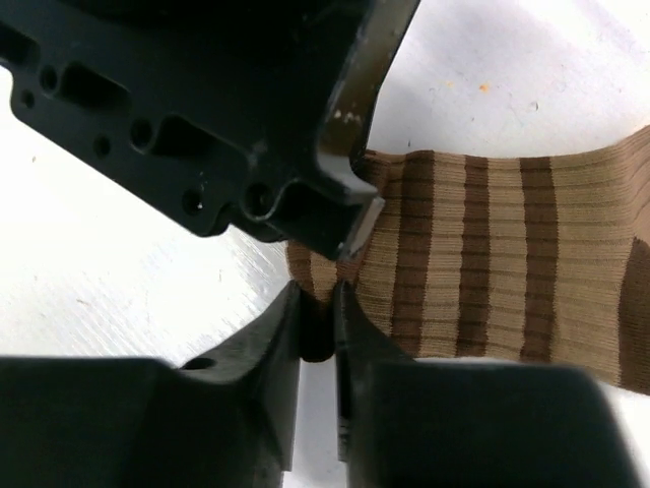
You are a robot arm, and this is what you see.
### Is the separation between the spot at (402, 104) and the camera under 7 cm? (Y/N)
N

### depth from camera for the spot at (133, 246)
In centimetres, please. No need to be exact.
16 cm

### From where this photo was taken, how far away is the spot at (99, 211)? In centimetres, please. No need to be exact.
16 cm

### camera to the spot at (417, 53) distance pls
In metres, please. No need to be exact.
0.16 m

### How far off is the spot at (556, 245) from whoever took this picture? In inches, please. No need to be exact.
6 in

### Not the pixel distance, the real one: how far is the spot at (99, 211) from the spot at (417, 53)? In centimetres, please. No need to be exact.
14 cm

